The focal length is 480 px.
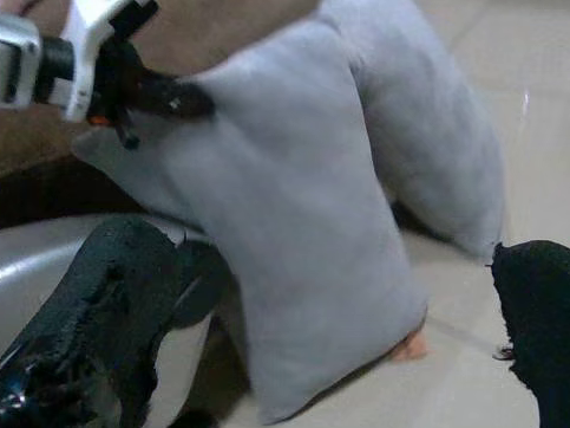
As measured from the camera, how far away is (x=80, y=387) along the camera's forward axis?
0.06 metres

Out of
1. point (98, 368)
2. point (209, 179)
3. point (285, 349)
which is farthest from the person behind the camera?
point (285, 349)

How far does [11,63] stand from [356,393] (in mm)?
506

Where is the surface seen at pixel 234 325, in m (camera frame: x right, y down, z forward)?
(-0.056, 0.122, 0.530)

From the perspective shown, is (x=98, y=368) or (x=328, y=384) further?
(x=328, y=384)

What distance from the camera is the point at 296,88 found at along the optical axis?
1.473 ft

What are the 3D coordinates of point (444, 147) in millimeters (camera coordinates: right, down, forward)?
(195, -82, 583)

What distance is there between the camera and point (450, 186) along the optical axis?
0.61m

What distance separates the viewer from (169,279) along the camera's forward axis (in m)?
0.09

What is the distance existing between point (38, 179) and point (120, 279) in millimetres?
458

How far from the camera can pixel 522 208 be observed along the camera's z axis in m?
0.71

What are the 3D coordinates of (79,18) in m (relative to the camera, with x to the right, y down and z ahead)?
(-0.142, -0.135, 0.338)

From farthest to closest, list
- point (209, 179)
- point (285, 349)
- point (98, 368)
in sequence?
1. point (285, 349)
2. point (209, 179)
3. point (98, 368)

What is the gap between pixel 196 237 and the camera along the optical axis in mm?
460

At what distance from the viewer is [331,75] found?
0.47 m

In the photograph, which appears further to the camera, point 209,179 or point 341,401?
point 341,401

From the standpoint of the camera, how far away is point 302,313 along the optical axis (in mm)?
528

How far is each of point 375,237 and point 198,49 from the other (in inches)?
11.00

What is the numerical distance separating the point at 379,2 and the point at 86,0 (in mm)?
332

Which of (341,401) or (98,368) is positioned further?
(341,401)

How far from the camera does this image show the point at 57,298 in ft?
0.23

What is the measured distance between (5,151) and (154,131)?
0.16 metres

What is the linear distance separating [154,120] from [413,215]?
413 mm
